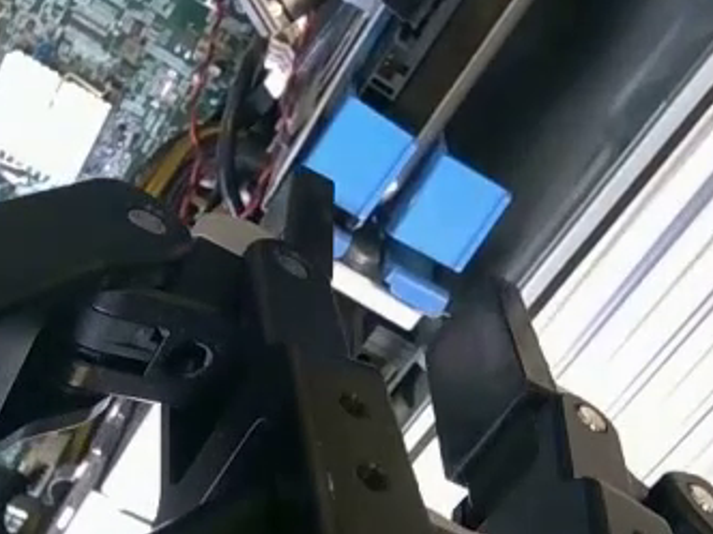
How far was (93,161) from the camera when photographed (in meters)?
0.363

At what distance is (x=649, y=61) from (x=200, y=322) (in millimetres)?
180

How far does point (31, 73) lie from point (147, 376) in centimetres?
27.7

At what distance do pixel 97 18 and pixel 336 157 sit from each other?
0.557 feet

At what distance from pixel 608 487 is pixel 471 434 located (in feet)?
0.109

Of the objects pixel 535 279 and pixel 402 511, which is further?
pixel 535 279

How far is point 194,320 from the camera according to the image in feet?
0.338

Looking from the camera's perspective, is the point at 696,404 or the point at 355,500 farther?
the point at 696,404

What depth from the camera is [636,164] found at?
0.671 feet

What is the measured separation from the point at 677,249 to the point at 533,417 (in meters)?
0.312

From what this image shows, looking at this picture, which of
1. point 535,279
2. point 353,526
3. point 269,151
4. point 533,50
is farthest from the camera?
point 533,50

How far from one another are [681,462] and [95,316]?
16.76 inches

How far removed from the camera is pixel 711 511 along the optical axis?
111 mm

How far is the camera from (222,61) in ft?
1.125

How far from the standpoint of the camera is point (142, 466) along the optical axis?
0.824ft

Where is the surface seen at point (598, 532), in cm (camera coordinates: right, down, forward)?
(2.6, 2.9, 9.1)

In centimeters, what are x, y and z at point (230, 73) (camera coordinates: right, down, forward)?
(-5.0, -7.7, 34.4)

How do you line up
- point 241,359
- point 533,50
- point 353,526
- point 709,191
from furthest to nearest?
1. point 709,191
2. point 533,50
3. point 241,359
4. point 353,526

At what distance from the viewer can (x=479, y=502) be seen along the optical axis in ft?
0.401

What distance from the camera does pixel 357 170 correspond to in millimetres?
218

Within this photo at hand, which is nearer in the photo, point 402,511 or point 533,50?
point 402,511

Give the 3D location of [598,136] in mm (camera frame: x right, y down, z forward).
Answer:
(68, -37, 240)

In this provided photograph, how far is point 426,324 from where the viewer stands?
0.253m
